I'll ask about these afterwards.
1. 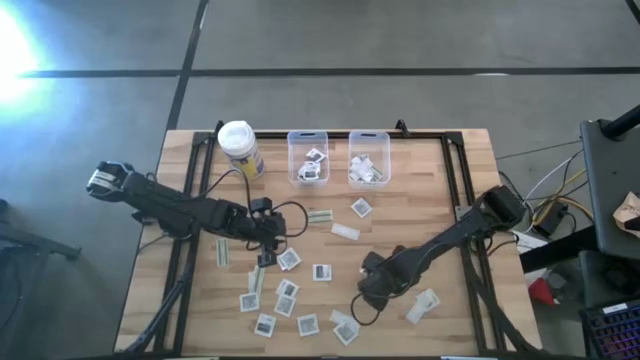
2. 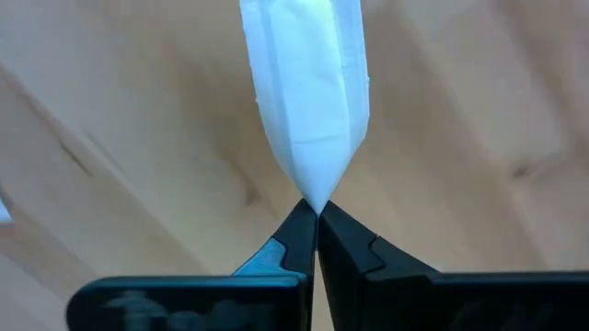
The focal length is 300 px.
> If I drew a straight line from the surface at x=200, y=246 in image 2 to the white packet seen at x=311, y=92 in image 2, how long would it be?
about 0.092 m
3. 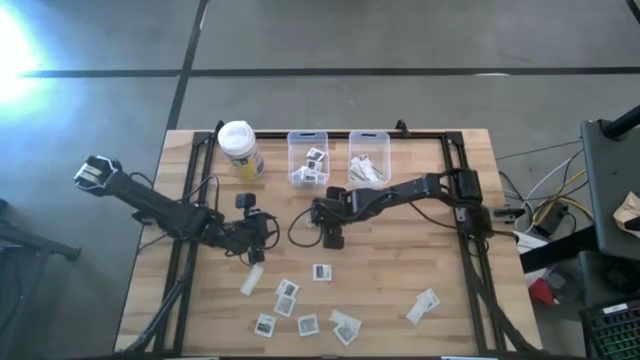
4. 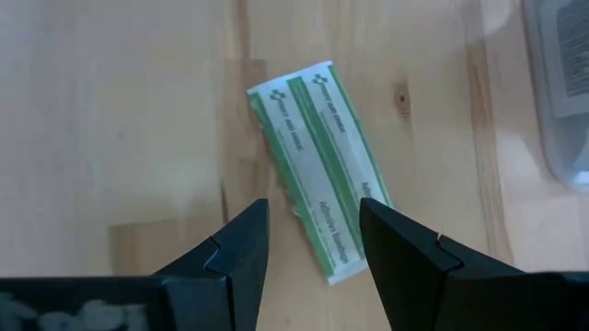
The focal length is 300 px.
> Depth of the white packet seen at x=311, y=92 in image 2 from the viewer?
about 0.089 m
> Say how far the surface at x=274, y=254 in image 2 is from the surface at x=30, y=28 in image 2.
about 0.125 m
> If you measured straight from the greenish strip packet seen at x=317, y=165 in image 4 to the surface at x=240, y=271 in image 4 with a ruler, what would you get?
about 0.070 m
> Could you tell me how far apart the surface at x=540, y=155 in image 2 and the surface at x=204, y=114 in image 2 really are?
about 0.143 m
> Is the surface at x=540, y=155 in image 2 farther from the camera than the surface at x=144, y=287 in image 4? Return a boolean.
true
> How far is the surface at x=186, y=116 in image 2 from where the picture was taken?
about 0.120 m
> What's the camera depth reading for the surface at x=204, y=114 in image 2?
about 0.120 m
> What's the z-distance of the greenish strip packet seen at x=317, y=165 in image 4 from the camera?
about 0.128 m
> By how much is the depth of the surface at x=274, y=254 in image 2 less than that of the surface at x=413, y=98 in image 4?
0.071 m
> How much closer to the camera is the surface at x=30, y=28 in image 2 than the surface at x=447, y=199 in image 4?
0.028 m
